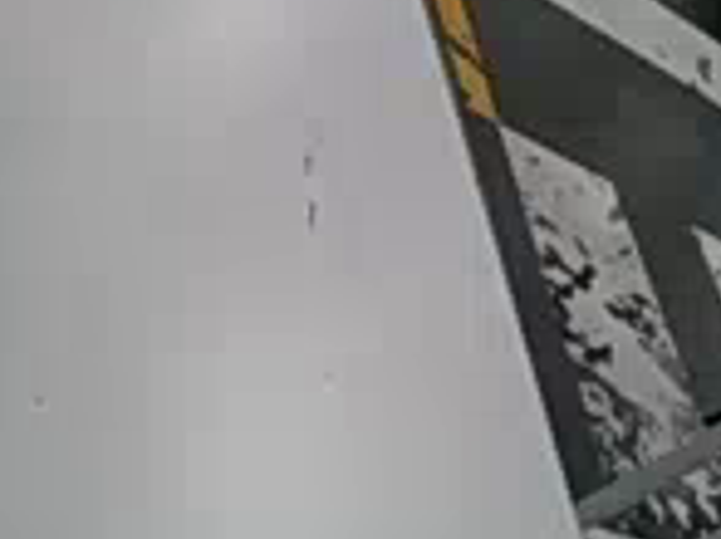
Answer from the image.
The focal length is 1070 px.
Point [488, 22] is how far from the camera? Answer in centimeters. 289.0
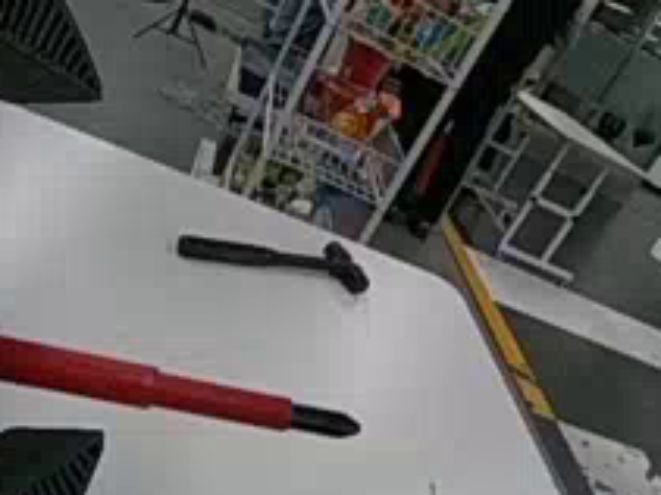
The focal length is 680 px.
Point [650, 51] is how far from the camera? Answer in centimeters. 662.3
